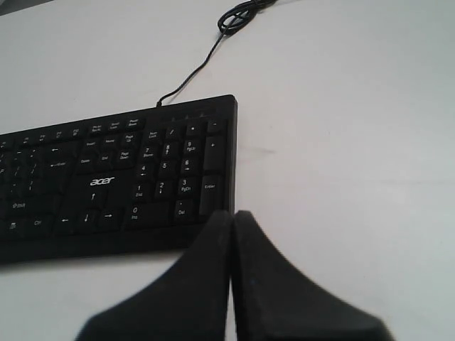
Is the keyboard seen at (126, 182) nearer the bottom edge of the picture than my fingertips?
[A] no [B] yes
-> A
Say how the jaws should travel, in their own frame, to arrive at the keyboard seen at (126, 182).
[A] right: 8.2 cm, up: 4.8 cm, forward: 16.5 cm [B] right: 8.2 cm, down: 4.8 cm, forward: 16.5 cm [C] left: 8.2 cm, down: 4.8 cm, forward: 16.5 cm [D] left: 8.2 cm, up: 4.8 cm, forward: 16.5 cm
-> C
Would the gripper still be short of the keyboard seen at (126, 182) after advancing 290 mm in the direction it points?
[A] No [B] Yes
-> A
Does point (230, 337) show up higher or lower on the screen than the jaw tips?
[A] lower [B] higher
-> A
